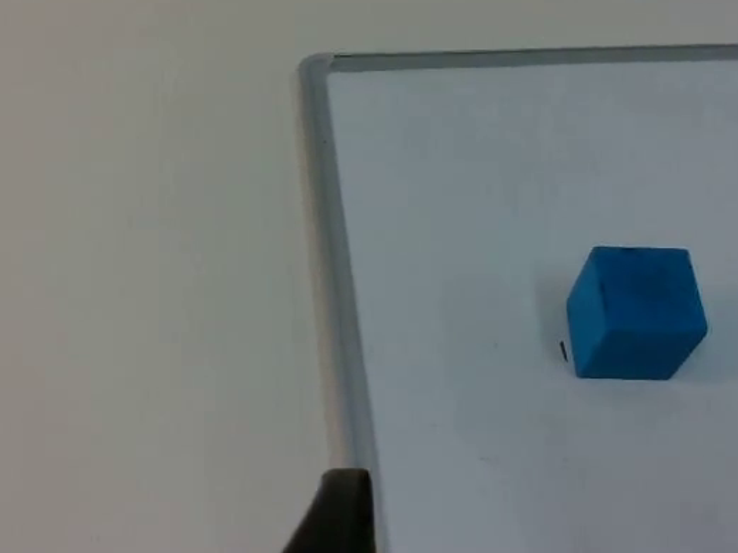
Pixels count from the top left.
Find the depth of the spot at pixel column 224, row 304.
458 mm
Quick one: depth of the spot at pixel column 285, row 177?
515 mm
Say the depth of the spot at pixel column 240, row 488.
398 mm
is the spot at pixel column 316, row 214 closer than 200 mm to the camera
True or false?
false
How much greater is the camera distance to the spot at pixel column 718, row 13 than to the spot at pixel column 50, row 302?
201 mm
